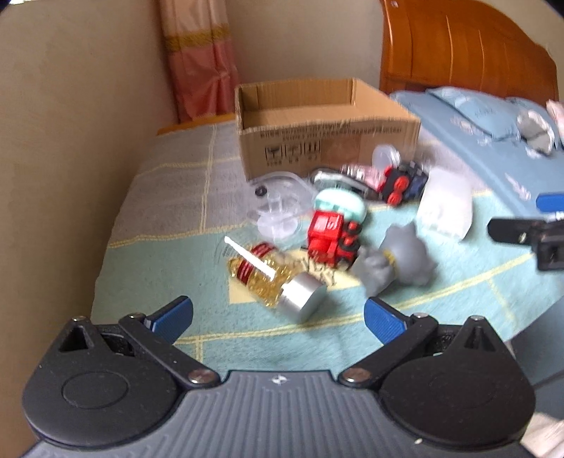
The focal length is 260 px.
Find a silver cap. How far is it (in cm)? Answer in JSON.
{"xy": [304, 291], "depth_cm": 18.4}
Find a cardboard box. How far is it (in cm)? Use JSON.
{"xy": [298, 126], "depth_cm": 28.6}
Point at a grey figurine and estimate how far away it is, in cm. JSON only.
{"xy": [402, 258], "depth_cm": 20.2}
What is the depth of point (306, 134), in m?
0.296
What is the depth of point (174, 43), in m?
0.628
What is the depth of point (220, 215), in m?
0.303
